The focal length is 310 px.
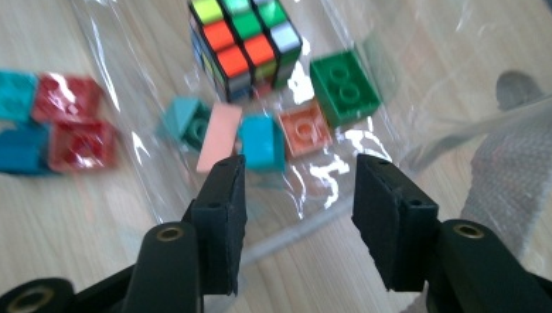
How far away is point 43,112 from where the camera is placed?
196 millimetres

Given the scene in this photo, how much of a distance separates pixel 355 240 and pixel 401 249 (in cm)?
16.6

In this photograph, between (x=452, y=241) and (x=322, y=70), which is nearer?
(x=452, y=241)

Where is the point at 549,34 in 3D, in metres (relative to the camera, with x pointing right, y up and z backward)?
(0.270, 0.120, -0.304)

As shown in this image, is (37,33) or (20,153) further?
(37,33)

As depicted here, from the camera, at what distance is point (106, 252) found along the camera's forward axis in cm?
20.3

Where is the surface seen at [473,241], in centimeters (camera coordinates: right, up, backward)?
(4.1, -1.8, -6.3)

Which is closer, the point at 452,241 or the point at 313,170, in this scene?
the point at 452,241

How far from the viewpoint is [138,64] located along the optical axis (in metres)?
0.23

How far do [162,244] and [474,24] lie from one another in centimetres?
34.4

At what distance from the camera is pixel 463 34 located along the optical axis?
0.944 ft

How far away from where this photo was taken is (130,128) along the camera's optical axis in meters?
0.22

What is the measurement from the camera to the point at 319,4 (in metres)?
0.27

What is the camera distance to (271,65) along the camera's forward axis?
0.639 feet

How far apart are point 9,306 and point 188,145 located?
0.528ft

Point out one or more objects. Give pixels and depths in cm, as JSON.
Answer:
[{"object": "puzzle cube", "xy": [242, 41], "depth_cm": 18.6}]

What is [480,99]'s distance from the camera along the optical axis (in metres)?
0.28

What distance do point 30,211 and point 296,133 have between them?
0.18 metres
